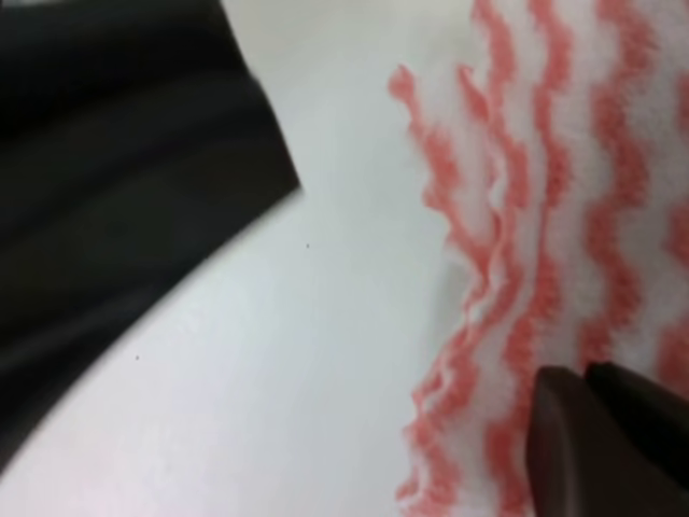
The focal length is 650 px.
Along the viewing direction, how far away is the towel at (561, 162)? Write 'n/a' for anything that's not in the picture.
~135 millimeters
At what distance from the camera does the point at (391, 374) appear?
~169 millimeters
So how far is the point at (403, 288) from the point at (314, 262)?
~30 millimeters
